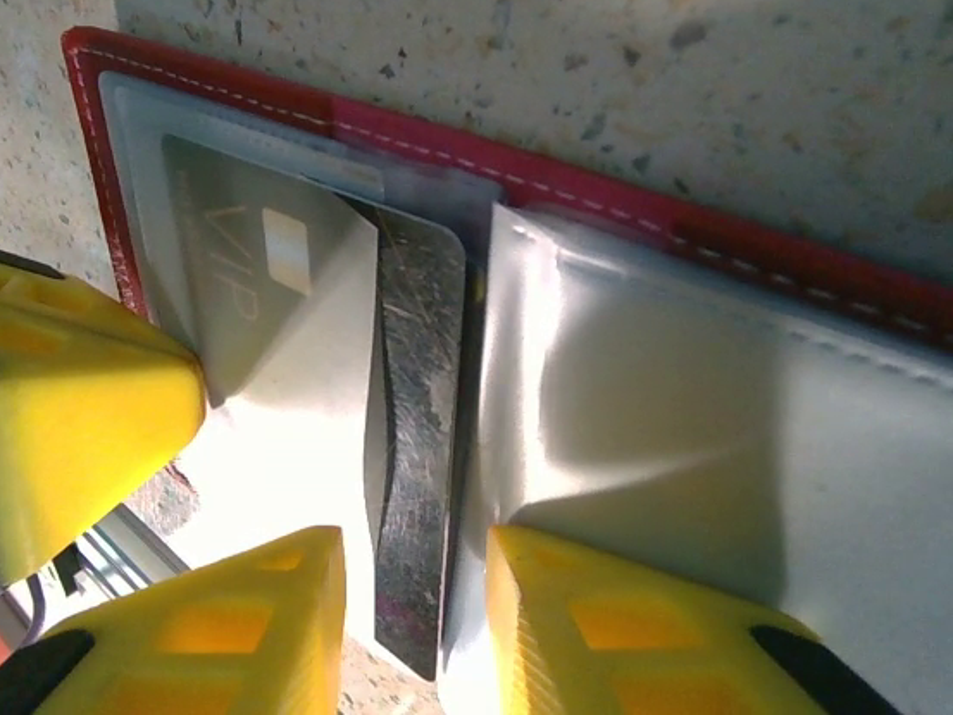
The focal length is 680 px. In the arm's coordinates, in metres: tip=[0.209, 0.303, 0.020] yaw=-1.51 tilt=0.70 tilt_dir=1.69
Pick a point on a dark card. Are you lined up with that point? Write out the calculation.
Dark card: at (412, 459)
Where the gripper would land, going straight down: (445, 530)
Gap right in the image: about -0.005 m
Gap up in the image: about 0.010 m
Image right, in the arm's axes = (cos(yaw), sin(yaw)) = (cos(-1.51), sin(-1.51)) = (0.061, -0.998)
Image up, in the arm's axes = (-sin(yaw), cos(yaw)) = (0.998, 0.061)
Move = gap right * image right + gap up * image up = -0.005 * (0.061, -0.998) + 0.010 * (0.998, 0.061) = (0.010, 0.006) m
Goal = tip + move = (0.209, 0.303) + (0.010, 0.006) = (0.219, 0.309) m
Distance to move = sqrt(0.010^2 + 0.006^2) = 0.012 m
Lined up (within 0.02 m)? 0.012 < 0.02, so yes
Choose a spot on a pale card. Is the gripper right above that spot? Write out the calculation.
Pale card: at (283, 319)
Where the gripper would land, going straight down: (445, 530)
Gap right in the image: about -0.031 m
Gap up in the image: about 0.024 m
Image right, in the arm's axes = (cos(yaw), sin(yaw)) = (cos(-1.51), sin(-1.51)) = (0.061, -0.998)
Image up, in the arm's axes = (-sin(yaw), cos(yaw)) = (0.998, 0.061)
Move = gap right * image right + gap up * image up = -0.031 * (0.061, -0.998) + 0.024 * (0.998, 0.061) = (0.022, 0.032) m
Goal = tip + move = (0.209, 0.303) + (0.022, 0.032) = (0.231, 0.335) m
Distance to move = sqrt(0.022^2 + 0.032^2) = 0.039 m
Lined up (within 0.02 m)? 0.039 >= 0.02, so no
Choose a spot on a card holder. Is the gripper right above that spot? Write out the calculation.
Card holder: at (576, 185)
Where the gripper would land, going straight down: (445, 530)
Gap right in the image: about 0.014 m
Gap up in the image: about 0.054 m
Image right, in the arm's axes = (cos(yaw), sin(yaw)) = (cos(-1.51), sin(-1.51)) = (0.061, -0.998)
Image up, in the arm's axes = (-sin(yaw), cos(yaw)) = (0.998, 0.061)
Move = gap right * image right + gap up * image up = 0.014 * (0.061, -0.998) + 0.054 * (0.998, 0.061) = (0.055, -0.011) m
Goal = tip + move = (0.209, 0.303) + (0.055, -0.011) = (0.264, 0.292) m
Distance to move = sqrt(0.055^2 + (-0.011)^2) = 0.056 m
Lined up (within 0.02 m)? 0.056 >= 0.02, so no
